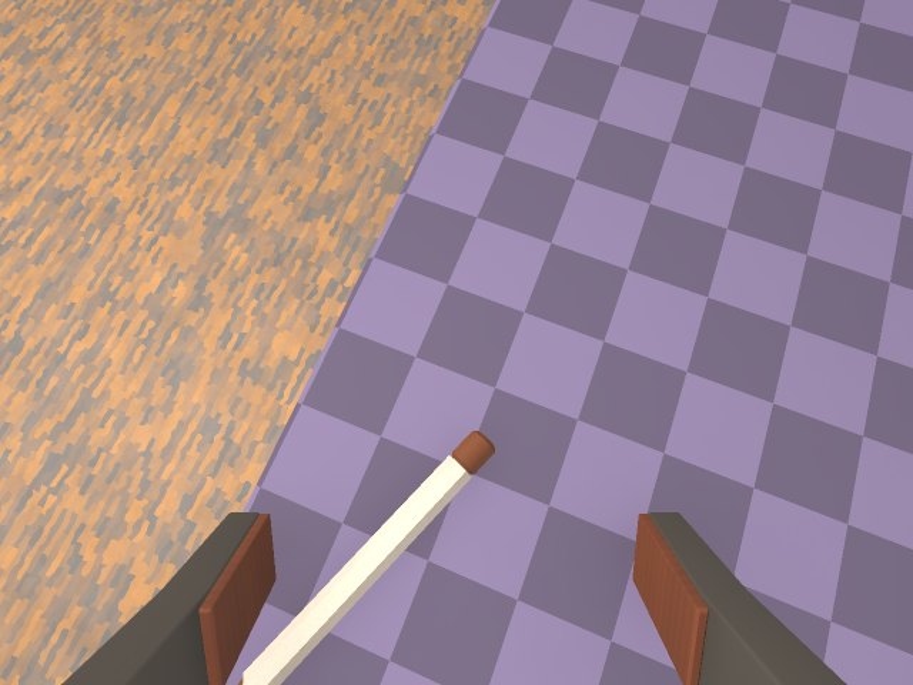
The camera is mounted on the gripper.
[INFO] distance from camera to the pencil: 12.1 cm.
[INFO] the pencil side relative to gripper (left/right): Left.
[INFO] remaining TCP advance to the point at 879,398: 2.3 cm.
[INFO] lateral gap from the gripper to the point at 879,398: 11.2 cm right.
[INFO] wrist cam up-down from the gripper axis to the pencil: 0.3 cm down.
